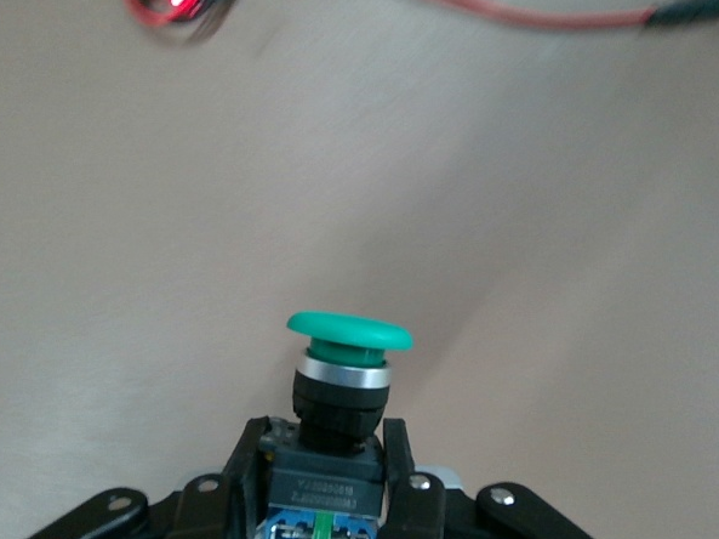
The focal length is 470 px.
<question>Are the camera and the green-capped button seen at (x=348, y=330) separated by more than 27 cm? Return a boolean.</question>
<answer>False</answer>
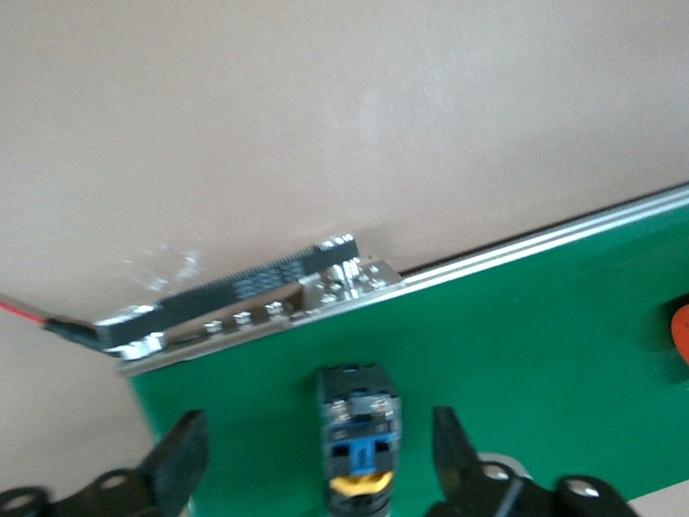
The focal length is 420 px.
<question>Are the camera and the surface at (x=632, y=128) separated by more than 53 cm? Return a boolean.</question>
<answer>False</answer>
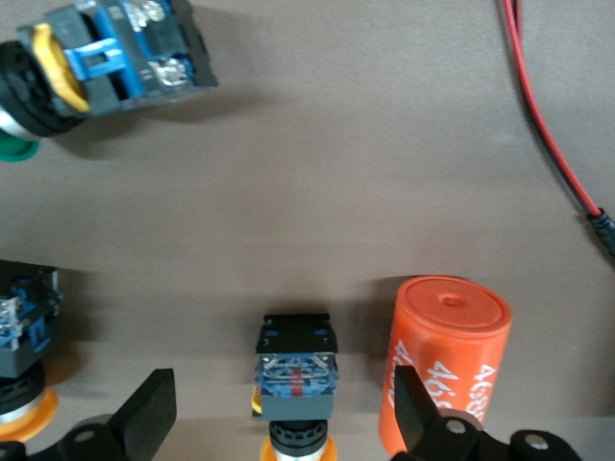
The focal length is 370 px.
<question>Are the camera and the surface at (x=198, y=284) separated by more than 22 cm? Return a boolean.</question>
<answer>False</answer>
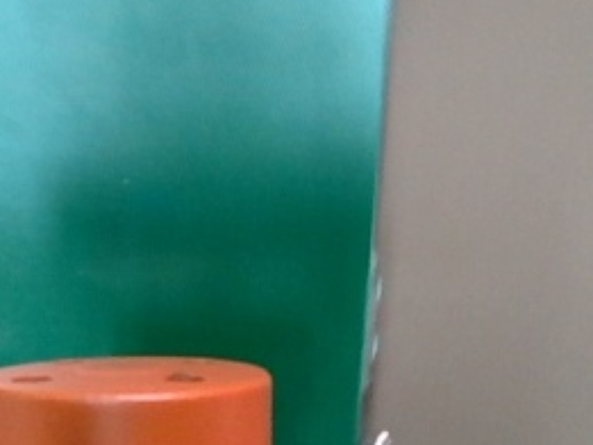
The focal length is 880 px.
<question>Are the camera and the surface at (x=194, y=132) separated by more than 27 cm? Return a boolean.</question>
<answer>False</answer>
